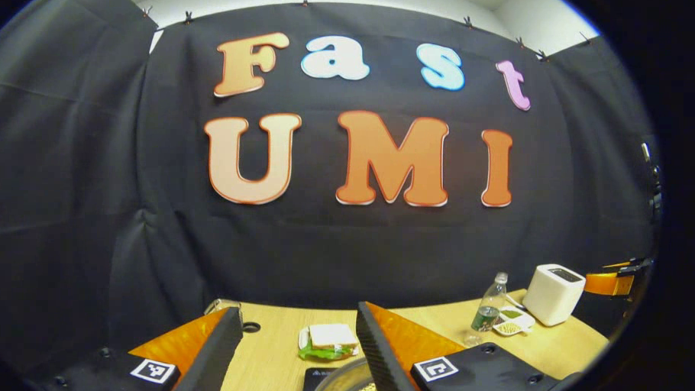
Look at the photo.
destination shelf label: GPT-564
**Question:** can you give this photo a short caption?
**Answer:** a robot gripper's view of a wooden table set up in front of a black curtain with big colorful letters on it.

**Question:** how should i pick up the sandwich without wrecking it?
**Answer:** grip it gently from the sides and keep it level so the bread doesn't get squashed and the green filling doesn't fall out.

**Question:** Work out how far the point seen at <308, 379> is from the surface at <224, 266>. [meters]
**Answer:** 0.530 m

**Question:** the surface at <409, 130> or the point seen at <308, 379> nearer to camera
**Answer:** The point seen at <308, 379>

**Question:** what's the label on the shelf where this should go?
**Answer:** the shelf label is GPT-564.

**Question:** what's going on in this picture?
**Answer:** a gripper with orange fingers is pointed at a light wooden table holding a sandwich, a bottle and a white boxy appliance, with a dark curtain behind.

